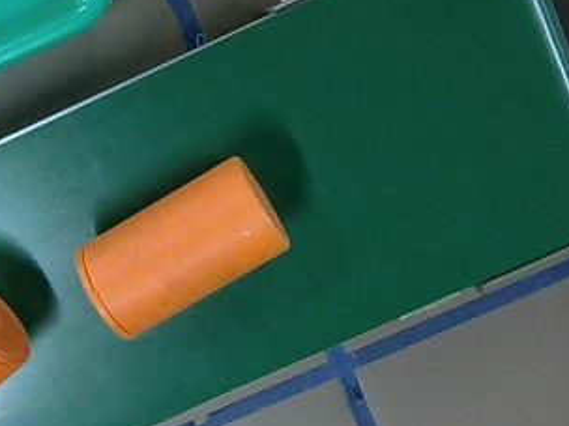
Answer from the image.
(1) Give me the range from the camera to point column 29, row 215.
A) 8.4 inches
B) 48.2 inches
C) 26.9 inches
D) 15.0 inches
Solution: D)
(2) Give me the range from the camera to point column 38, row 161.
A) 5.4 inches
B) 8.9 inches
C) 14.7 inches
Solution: C)
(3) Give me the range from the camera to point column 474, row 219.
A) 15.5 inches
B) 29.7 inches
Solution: A)
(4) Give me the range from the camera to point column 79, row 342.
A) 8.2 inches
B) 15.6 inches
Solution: B)
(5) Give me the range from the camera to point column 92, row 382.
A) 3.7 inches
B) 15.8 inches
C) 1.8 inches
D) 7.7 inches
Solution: B)
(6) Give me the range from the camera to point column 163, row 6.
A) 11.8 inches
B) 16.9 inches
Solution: B)
